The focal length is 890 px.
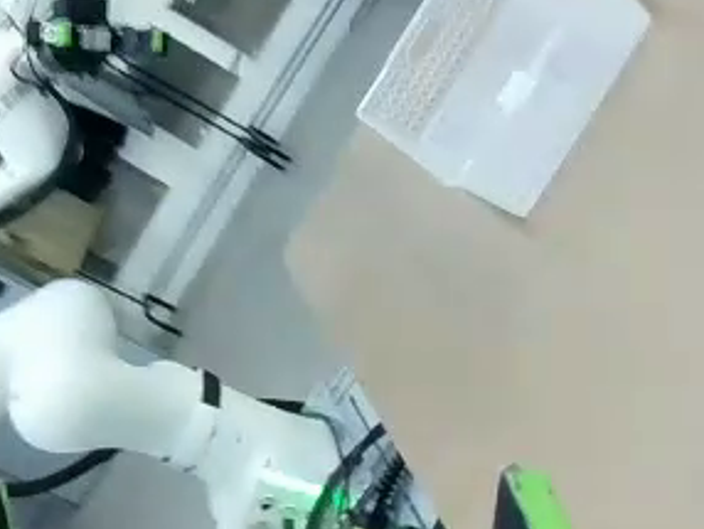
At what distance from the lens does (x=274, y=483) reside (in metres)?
0.969

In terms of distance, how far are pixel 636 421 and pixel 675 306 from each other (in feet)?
0.238

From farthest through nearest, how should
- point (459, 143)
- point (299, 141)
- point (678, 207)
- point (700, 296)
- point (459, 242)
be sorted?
point (299, 141)
point (459, 143)
point (459, 242)
point (678, 207)
point (700, 296)

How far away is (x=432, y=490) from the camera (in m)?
0.630

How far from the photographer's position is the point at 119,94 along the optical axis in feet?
12.742

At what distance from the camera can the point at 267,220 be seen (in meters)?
3.802

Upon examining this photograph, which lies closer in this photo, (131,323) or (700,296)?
(700,296)

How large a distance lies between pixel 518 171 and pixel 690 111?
156 mm

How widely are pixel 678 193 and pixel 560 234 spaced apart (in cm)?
11.1

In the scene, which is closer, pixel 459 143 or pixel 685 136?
pixel 685 136

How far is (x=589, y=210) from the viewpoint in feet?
2.063

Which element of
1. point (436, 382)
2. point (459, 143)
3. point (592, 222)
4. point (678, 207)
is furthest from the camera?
point (459, 143)

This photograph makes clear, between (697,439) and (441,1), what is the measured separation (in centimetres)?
56.5

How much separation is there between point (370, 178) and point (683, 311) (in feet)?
1.769

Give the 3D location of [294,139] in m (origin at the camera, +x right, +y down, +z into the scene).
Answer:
(-0.259, -0.570, 4.036)

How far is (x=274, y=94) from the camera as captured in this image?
13.289ft

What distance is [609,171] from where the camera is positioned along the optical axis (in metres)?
0.629

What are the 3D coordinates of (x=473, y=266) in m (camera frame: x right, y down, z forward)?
(0.100, 0.002, 0.729)

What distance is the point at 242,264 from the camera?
3794 millimetres

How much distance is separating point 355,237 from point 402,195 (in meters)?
0.077

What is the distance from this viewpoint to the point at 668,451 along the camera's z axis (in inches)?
18.34

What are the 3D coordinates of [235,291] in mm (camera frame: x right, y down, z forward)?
(-486, 115, 3717)
